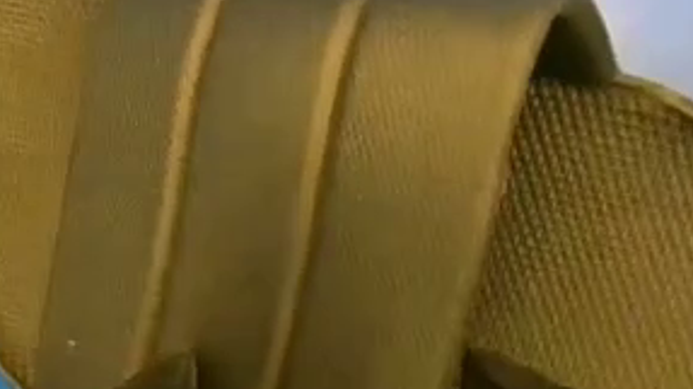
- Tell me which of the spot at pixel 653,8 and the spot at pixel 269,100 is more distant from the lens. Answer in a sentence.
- That's the spot at pixel 653,8.
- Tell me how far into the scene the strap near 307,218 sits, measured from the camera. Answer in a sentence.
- It's 10.8 centimeters away.
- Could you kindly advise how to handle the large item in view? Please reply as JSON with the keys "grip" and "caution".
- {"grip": "gentle but secure", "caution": "avoid crushing or snagging the raised band"}
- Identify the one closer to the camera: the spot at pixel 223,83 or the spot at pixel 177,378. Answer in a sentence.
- The closer one is the spot at pixel 177,378.
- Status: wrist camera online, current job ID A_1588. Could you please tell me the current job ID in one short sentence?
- The current job ID is A_1588.
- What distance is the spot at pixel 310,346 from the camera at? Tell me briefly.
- Roughly 11.0 centimeters.
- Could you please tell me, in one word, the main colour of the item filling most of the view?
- Brown
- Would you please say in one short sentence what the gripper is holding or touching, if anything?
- Dark tips at the bottom edge appear in front of the large ridged item, but it isn't clear whether they are touching it.
